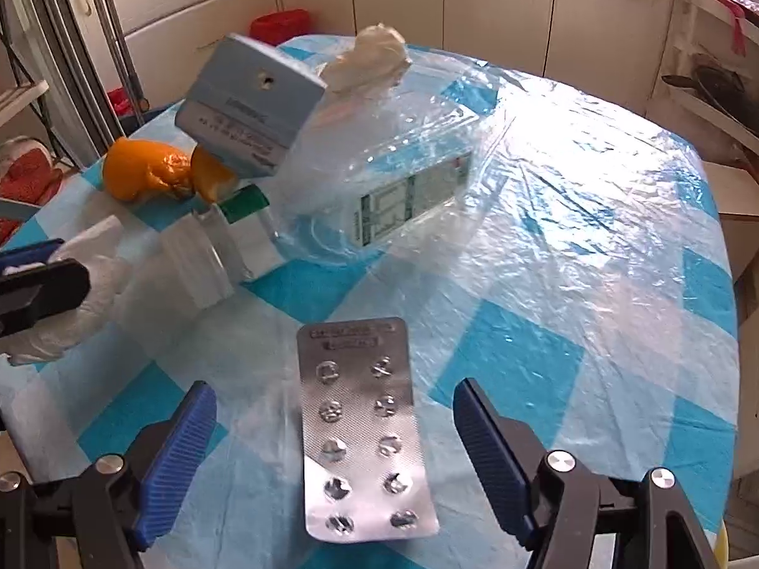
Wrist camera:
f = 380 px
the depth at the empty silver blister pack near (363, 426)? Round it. Approximately 13 cm.
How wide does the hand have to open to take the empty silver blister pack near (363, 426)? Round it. Approximately 4 cm.
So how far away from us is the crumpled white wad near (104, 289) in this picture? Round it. Approximately 13 cm.
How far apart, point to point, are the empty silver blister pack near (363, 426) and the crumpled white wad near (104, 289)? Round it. Approximately 11 cm.
